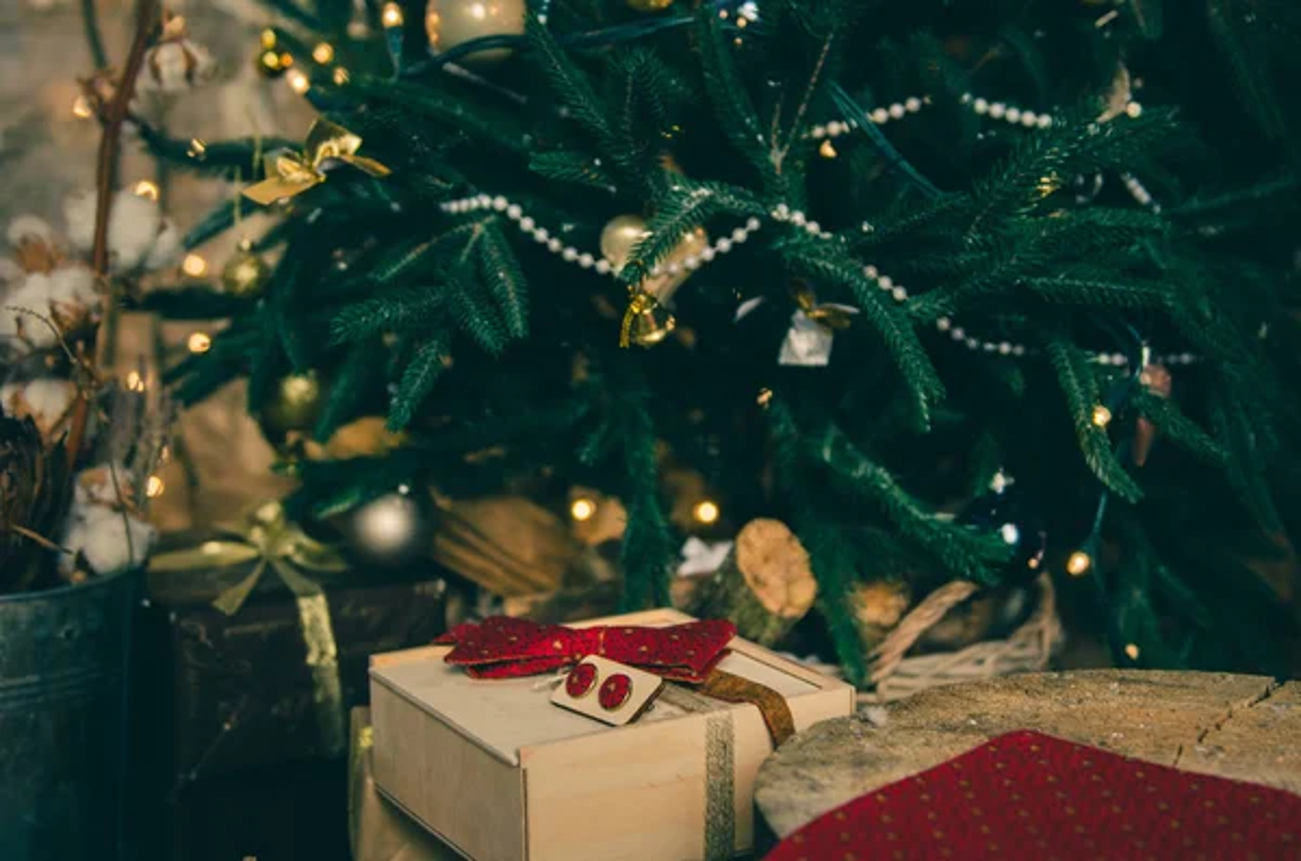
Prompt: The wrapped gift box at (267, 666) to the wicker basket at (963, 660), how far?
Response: That's roughly 0.45 metres.

